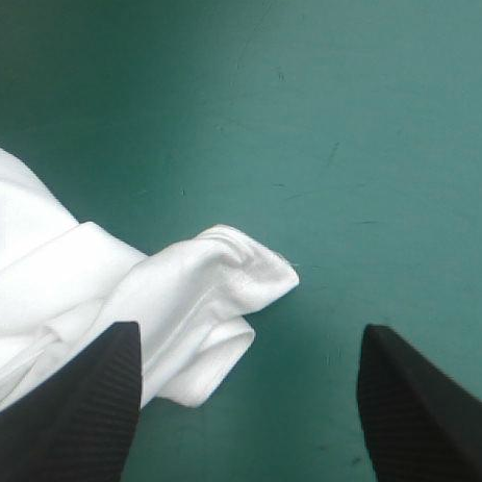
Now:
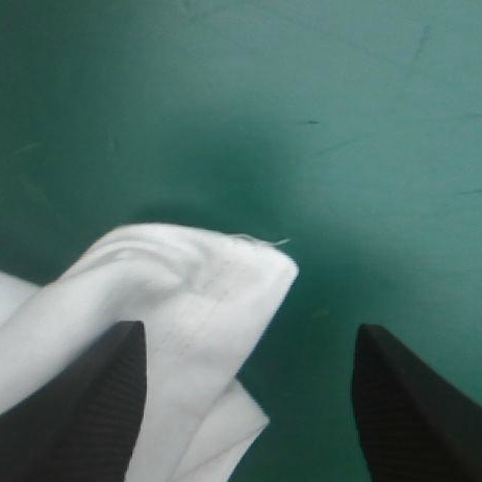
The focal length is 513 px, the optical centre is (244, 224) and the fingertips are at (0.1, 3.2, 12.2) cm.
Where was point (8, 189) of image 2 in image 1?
[131, 211]
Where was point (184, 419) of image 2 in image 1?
[213, 318]
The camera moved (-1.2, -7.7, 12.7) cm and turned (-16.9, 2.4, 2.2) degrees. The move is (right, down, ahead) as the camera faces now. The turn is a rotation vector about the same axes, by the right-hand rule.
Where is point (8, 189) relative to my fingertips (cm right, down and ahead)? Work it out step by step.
Same point in image 1: (131, 211)
Lens distortion: small
Without the rotation = (131, 211) rotated by (16.9, -2.4, -2.2) degrees = (98, 58)
Disparity in y = 58 − 189 = -131 px
Pixels from centre = 58 − 224 = -166 px
Depth = (focal length × move down − pixels from centre × move ahead) / disparity = (513 × (-7.7) − (-166) × 12.7) / (-131) = (-3950.1 − (-2108.2)) / (-131) = -1841.9 / (-131) = 14.1 cm
Right of the camera = (x − centre x) × depth / focal length = (8 − 244) × 14.1 / 513 = -6.5 cm
Down from the camera = (y − centre y) × depth / focal length = (189 − 224) × 14.1 / 513 = -1.0 cm
From the fingertips = (right, down, depth) − fingertips = (-6.5, -1.0, 14.1) − (0.1, 3.2, 12.2) = (-6.6, -4.2, 1.9) cm
Would closing now pinch that exact spot? no
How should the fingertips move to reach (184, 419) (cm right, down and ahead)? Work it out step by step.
Same point in image 1: (213, 318)
Lens distortion: small
Without the rotation = (213, 318) rotated by (16.9, -2.4, -2.2) degrees = (192, 167)
Disparity in y = 167 − 419 = -252 px
Pixels from centre = 167 − 224 = -57 px
Depth = (focal length × move down − pixels from centre × move ahead) / disparity = (513 × (-7.7) − (-57) × 12.7) / (-252) = (-3950.1 − (-723.9)) / (-252) = -3226.2 / (-252) = 12.8 cm
Right of the camera = (x − centre x) × depth / focal length = (184 − 244) × 12.8 / 513 = -1.5 cm
Down from the camera = (y − centre y) × depth / focal length = (419 − 224) × 12.8 / 513 = 4.9 cm
From the fingertips = (right, down, depth) − fingertips = (-1.5, 4.9, 12.8) − (0.1, 3.2, 12.2) = (-1.6, 1.7, 0.6) cm
Would closing now pinch that exact spot? maybe
